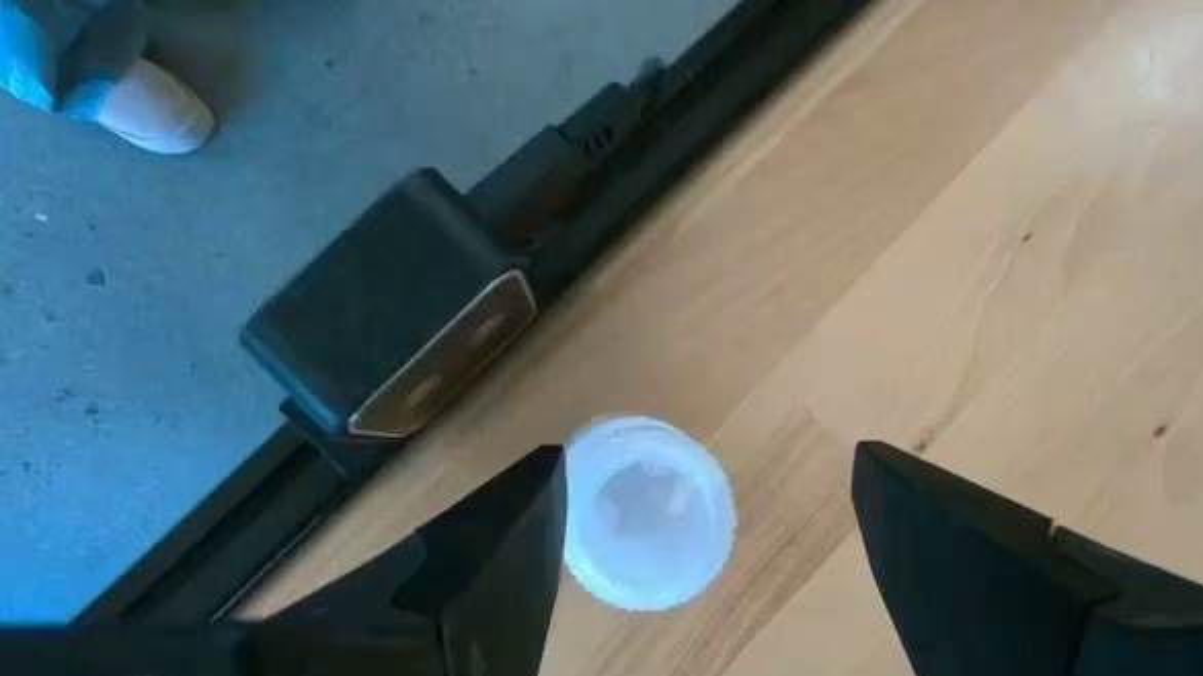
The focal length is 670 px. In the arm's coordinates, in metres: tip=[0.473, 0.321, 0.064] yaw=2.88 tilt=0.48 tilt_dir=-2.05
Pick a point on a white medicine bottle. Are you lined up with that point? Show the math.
White medicine bottle: at (647, 516)
Where the gripper would land: (712, 481)
Error right in the image: about -0.012 m
Error up in the image: about -0.006 m
Image right, in the arm's axes = (cos(yaw), sin(yaw)) = (cos(2.88), sin(2.88)) = (-0.966, 0.259)
Image up, in the arm's axes = (-sin(yaw), cos(yaw)) = (-0.259, -0.966)
Move = error right * image right + error up * image up = -0.012 * (-0.966, 0.259) + (-0.006) * (-0.259, -0.966) = (0.013, 0.003) m
Goal = tip + move = (0.473, 0.321) + (0.013, 0.003) = (0.486, 0.324) m
Length of the move = sqrt(0.013^2 + 0.003^2) = 0.013 m
Lined up (within 0.02 m)? 0.013 < 0.02, so yes
